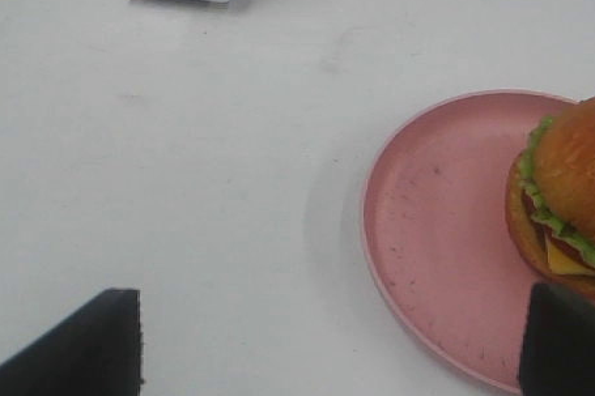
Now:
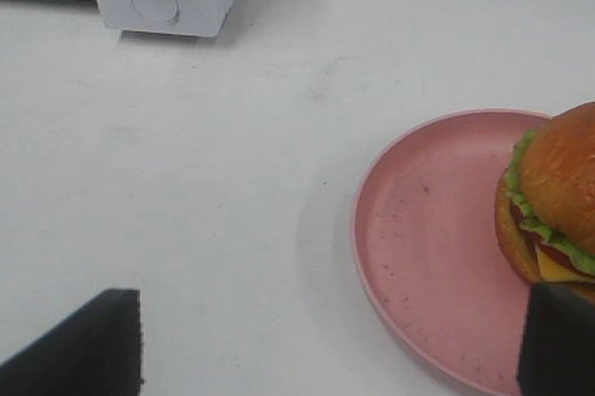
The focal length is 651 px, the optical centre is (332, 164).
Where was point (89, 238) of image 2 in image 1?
[98, 209]
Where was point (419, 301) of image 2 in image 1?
[425, 285]
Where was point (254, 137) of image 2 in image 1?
[265, 109]
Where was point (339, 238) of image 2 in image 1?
[347, 218]
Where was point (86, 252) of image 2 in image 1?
[95, 223]
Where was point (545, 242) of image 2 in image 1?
[556, 235]
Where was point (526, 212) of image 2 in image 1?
[538, 203]
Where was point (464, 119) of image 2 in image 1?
[480, 100]
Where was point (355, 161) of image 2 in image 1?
[366, 138]
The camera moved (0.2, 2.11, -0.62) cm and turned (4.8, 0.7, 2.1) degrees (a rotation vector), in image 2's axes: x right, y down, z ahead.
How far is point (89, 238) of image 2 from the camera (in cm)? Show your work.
In image 1: (98, 209)
Lens distortion: small
Without the rotation = (98, 209) rotated by (-4.8, -0.7, -2.1) degrees = (89, 273)
Parallax in y = 273 - 238 = 35 px
Pixels from centre = 273 - 164 = 109 px
Depth = (focal length * move down - pixels from centre * move ahead) / parallax = (651 * 2.11 - 109 * (-0.62)) / 35 = (1373.61 - (-67.58)) / 35 = 1441.19 / 35 = 41.2 cm
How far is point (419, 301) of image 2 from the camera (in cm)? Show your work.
In image 1: (425, 285)
Lens distortion: small
Without the rotation = (425, 285) rotated by (-4.8, -0.7, -2.1) degrees = (424, 339)
Parallax in y = 339 - 301 = 38 px
Pixels from centre = 339 - 164 = 175 px
Depth = (focal length * move down - pixels from centre * move ahead) / parallax = (651 * 2.11 - 175 * (-0.62)) / 38 = (1373.61 - (-108.5)) / 38 = 1482.11 / 38 = 39.0 cm
